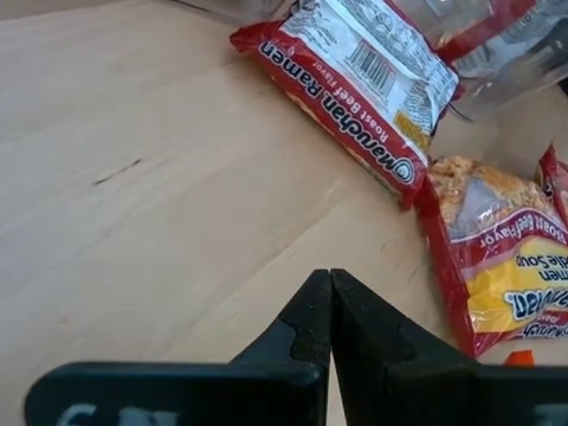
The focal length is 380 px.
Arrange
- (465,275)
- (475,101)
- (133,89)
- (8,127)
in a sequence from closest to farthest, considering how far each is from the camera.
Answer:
(8,127), (133,89), (465,275), (475,101)

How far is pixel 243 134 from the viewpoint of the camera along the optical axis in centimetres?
19.6

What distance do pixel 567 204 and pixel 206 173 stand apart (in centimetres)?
27.5

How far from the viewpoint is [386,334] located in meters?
0.07

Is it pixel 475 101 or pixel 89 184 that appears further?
pixel 475 101

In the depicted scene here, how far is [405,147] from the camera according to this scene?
0.720 feet

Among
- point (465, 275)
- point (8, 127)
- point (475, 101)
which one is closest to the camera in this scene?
point (8, 127)

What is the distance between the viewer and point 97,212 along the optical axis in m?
0.15

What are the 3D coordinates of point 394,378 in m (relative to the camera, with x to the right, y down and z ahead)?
(0.016, 0.024, 0.055)

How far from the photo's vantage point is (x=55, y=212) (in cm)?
14.1

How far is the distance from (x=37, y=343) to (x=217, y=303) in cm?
6.3

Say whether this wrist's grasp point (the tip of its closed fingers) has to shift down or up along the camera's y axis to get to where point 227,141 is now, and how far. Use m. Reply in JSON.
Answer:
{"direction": "up", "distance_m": 0.056}

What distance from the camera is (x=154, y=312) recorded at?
0.14 m

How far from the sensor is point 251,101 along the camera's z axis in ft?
0.68

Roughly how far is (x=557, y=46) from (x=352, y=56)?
0.15 meters

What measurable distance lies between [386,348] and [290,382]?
33mm

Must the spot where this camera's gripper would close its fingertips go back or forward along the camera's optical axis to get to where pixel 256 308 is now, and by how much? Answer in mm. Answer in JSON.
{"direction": "forward", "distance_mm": 56}

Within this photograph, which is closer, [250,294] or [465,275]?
[250,294]

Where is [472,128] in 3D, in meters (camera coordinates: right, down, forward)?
(0.158, -0.071, 0.318)

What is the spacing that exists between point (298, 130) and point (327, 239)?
64 millimetres

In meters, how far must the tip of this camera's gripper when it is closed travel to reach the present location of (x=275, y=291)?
0.07

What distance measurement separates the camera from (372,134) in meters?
0.21

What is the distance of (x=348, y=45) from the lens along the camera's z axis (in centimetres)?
21.6

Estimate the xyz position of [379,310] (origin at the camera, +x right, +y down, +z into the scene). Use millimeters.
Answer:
(19, 20, 78)

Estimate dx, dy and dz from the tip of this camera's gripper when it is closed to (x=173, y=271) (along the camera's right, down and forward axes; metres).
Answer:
(-0.056, 0.003, 0.045)

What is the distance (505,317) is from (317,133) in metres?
0.14

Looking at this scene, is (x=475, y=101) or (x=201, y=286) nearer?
(x=201, y=286)
